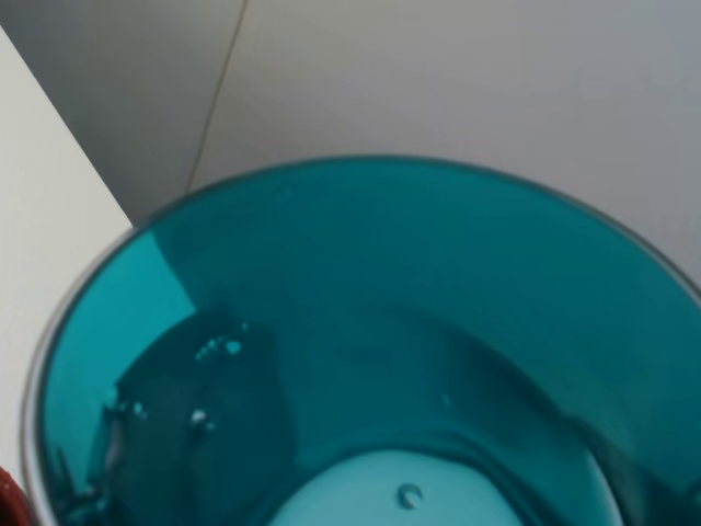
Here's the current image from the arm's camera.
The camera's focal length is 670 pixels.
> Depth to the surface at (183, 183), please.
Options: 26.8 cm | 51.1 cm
51.1 cm
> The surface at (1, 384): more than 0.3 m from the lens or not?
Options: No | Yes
No
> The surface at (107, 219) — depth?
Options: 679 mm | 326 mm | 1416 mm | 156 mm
326 mm
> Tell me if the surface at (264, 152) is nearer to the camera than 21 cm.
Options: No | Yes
No
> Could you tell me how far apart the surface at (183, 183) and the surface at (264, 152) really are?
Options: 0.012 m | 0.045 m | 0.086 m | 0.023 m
0.086 m
